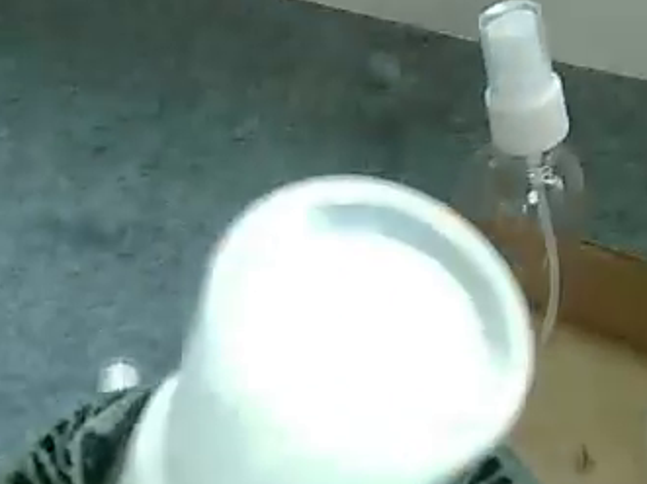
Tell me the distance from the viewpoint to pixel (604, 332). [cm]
34.0 cm

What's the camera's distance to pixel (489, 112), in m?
0.260 m

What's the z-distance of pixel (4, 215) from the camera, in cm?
40.8 cm

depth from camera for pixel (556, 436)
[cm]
31.4 cm

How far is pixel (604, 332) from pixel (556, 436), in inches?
2.0 in

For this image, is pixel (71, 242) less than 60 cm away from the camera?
Yes

